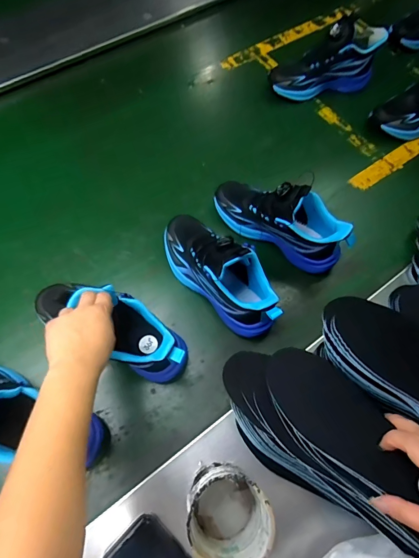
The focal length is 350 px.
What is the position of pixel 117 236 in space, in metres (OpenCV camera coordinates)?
(-0.165, -0.077, 0.620)

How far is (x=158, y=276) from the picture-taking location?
1.946 feet

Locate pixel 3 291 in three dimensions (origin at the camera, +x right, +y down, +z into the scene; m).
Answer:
(-0.340, 0.020, 0.575)

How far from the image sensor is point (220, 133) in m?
0.730

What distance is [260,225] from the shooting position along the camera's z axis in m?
0.575

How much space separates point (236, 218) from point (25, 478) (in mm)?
469

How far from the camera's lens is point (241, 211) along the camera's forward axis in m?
0.584

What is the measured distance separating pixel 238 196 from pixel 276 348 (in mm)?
263

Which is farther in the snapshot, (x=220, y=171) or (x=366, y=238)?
(x=220, y=171)

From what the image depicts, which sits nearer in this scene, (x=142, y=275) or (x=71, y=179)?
(x=142, y=275)

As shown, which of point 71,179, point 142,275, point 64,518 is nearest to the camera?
point 64,518

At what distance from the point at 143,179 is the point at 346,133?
45.5 centimetres

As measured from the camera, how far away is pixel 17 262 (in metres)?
0.598

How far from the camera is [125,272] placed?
1.932ft

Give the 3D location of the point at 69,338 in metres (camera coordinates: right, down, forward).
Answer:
(-0.144, 0.062, 0.358)

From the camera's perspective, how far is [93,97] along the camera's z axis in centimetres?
79.3

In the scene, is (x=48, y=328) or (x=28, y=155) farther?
(x=28, y=155)

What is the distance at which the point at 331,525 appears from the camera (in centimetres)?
45.1

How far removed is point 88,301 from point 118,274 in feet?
0.608

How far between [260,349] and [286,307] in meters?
0.081

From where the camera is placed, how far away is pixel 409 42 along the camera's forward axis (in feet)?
2.949

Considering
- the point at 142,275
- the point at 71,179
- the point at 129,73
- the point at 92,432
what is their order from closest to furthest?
the point at 92,432, the point at 142,275, the point at 71,179, the point at 129,73

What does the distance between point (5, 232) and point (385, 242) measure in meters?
0.687
